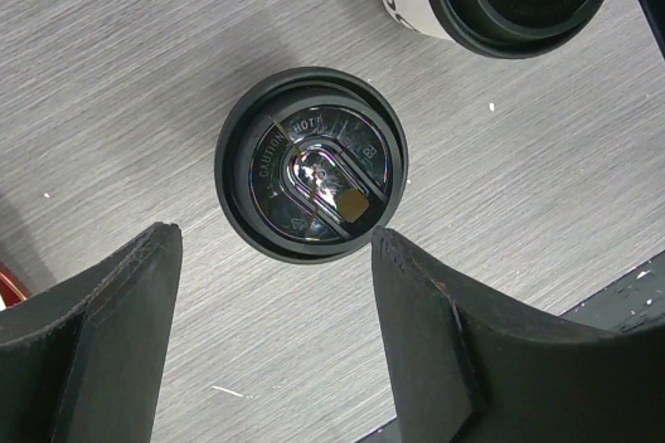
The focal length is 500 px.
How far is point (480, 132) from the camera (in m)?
0.355
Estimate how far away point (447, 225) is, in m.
0.366
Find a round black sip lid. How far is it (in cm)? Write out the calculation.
Pixel: (311, 156)
Edges: (215, 165), (406, 165)
Size in the image = 406 - 215 = 191 px
Real size ~ 8.2 cm
Distance from the camera = focal length * real size / size in the image = 500 * 8.2 / 191 = 21.5 cm
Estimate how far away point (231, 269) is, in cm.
33.9
